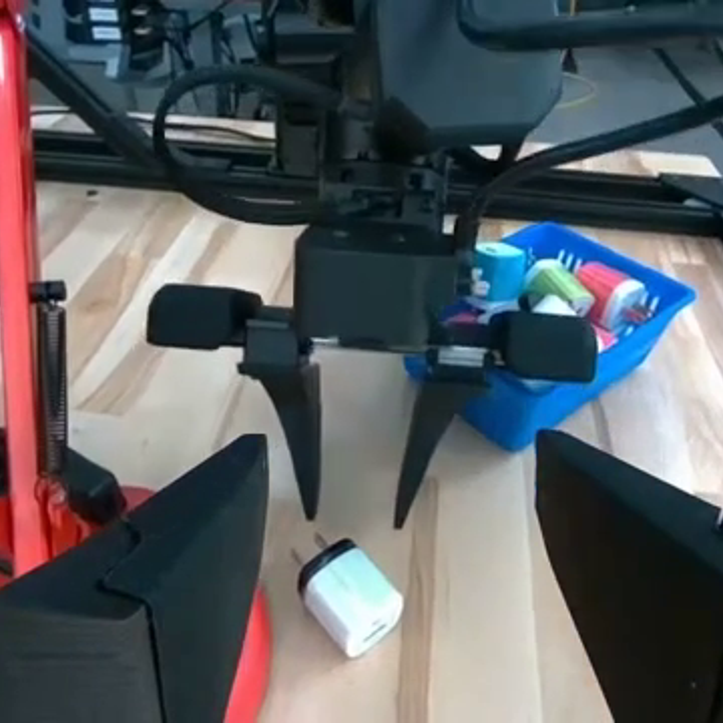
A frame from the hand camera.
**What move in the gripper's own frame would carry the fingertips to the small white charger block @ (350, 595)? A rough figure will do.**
left: 1 cm, down: 13 cm, forward: 12 cm

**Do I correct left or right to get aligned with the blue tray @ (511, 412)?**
right

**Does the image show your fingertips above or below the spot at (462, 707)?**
above

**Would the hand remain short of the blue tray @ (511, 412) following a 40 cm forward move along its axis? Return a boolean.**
false

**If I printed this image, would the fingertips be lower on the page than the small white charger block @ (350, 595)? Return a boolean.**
false

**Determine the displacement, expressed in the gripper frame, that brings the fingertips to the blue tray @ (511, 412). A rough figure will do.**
right: 7 cm, down: 9 cm, forward: 22 cm

